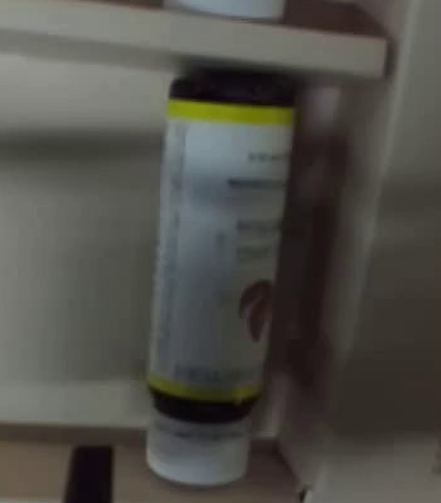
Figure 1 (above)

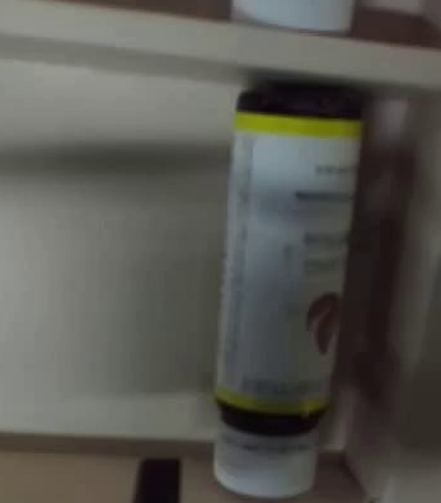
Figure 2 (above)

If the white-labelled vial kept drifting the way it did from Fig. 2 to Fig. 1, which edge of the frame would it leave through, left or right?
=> left
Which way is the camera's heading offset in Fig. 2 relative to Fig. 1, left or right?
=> left
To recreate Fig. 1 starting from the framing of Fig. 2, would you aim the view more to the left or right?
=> right
